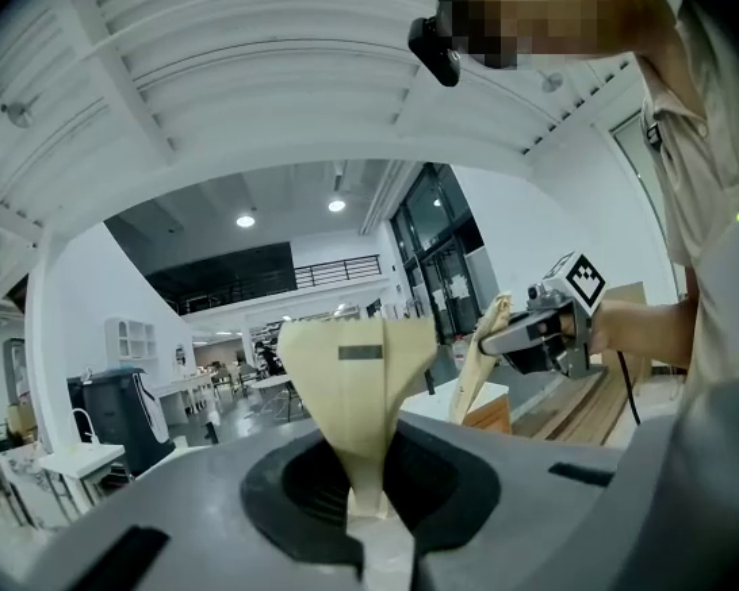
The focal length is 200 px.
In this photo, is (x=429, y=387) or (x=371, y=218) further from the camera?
(x=371, y=218)

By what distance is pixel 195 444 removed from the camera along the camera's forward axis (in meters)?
1.699

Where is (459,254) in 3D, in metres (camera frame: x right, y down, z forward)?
(2.001, -0.919, 4.343)

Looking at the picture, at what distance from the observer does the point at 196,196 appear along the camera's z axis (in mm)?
5137

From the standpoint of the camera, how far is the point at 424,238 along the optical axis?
5.816m

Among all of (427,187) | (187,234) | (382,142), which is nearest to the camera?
(382,142)

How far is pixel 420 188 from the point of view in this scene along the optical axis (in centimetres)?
537.4

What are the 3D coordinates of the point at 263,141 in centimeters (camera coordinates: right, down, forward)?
(-75.5, -114.3, 119.5)

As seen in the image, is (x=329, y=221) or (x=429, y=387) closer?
(x=429, y=387)

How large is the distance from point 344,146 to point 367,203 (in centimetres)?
638.3

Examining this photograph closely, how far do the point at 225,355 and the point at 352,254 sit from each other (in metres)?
8.290

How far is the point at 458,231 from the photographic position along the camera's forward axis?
4.329 m

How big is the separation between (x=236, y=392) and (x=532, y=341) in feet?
21.902

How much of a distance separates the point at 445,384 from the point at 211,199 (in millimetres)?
8267

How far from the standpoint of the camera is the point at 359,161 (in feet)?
16.166

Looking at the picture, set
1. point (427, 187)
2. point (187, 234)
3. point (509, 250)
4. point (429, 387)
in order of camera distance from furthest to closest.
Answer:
point (187, 234) > point (427, 187) > point (509, 250) > point (429, 387)

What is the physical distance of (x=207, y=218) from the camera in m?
6.202

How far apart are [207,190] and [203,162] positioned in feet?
20.311

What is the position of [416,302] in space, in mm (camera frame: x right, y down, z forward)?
(1540, 215, 6637)

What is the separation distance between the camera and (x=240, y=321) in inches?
252.91

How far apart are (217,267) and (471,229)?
8.992m

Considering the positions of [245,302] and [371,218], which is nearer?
[245,302]

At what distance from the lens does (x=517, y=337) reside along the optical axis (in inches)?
8.20
